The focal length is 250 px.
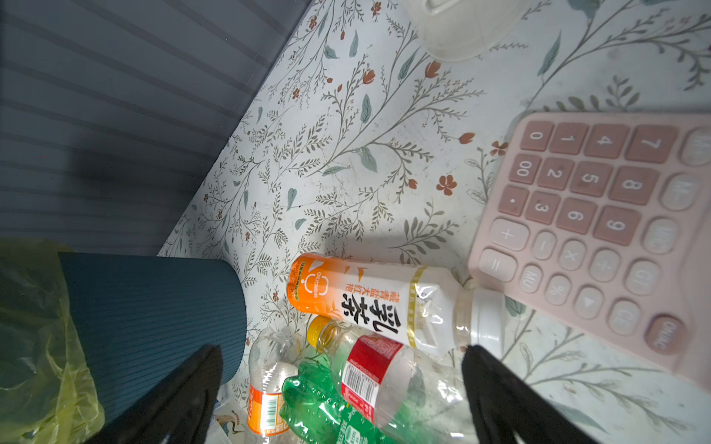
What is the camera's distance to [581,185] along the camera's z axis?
149mm

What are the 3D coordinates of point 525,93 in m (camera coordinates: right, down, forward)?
(0.138, -0.087, 0.188)

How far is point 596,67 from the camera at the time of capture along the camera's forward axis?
164 millimetres

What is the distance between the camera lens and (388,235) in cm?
25.1

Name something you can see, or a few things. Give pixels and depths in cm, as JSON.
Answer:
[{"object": "pink calculator", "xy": [600, 230], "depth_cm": 14.1}]

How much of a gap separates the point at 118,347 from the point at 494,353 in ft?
1.160

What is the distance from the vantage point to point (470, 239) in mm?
204

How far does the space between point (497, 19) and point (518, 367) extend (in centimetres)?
23.6

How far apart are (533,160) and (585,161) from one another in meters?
0.026

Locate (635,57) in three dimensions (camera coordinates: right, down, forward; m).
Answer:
(0.180, -0.092, 0.153)

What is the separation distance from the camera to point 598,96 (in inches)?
6.39

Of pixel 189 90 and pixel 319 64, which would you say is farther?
pixel 189 90

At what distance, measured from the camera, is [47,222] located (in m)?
0.491

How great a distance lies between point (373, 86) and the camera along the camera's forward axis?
276mm

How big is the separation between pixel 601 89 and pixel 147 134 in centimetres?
59.1

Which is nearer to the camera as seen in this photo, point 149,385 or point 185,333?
point 149,385

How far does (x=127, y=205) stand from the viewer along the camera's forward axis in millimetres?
543

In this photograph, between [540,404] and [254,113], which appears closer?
[540,404]
